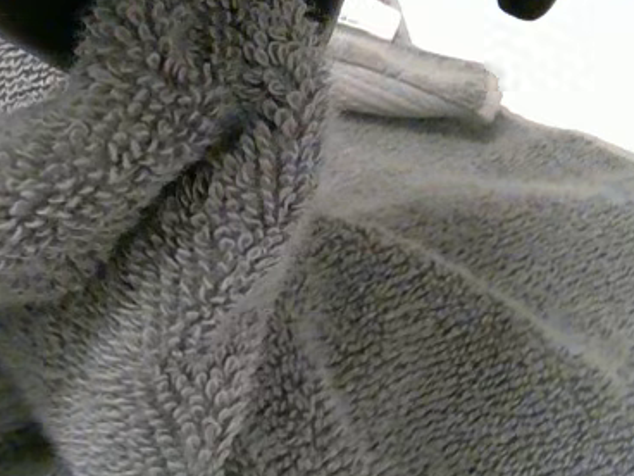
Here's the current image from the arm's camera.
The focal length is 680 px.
How far from the camera would you say the spot at (479, 6) is?
Answer: 48.8 centimetres
The spot at (612, 23) farther than the spot at (584, 64) by?
Answer: 8.3 centimetres
How far does the camera sit from the spot at (479, 11)?
Answer: 47.8 centimetres
Could you tell me how far apart the spot at (584, 64) and the spot at (612, 23) really are?
Answer: 11.3 centimetres
